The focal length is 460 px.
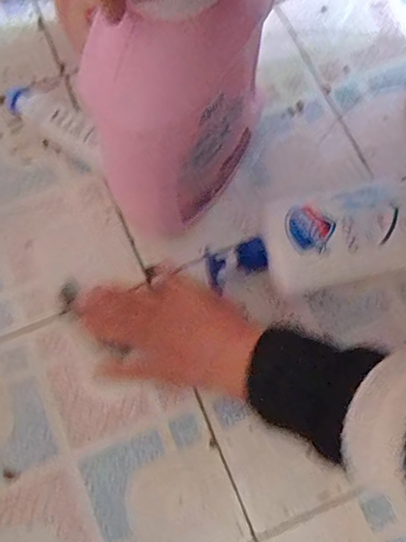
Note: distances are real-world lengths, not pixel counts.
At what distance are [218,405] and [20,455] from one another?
7.06 inches

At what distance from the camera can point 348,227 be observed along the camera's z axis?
406 millimetres

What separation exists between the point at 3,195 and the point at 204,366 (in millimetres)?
267

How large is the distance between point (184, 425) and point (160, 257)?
16.0 cm

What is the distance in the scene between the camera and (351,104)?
1.661 ft

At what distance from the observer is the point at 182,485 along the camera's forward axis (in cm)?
38.8

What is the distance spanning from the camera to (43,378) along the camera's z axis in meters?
0.409

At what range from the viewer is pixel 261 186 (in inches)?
18.14

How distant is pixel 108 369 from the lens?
409 millimetres

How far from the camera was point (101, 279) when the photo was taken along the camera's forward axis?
438 mm

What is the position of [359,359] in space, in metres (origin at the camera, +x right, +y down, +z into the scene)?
(0.144, 0.083, 0.424)

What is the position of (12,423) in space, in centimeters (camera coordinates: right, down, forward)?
(-17.0, 13.6, 39.8)

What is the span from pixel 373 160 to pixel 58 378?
0.375 meters

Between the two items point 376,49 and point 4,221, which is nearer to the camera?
point 4,221

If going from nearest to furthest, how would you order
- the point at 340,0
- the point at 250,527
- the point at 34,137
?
the point at 250,527
the point at 34,137
the point at 340,0

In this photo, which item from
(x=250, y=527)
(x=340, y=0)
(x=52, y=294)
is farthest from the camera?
(x=340, y=0)

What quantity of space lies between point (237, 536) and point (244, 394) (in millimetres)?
118

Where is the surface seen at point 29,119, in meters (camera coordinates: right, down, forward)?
(-0.175, -0.150, 0.475)

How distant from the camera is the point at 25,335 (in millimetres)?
420

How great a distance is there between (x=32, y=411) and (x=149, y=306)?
141mm

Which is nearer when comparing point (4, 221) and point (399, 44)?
point (4, 221)

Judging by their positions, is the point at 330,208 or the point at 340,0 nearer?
the point at 330,208

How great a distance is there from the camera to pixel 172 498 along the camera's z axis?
0.384 m
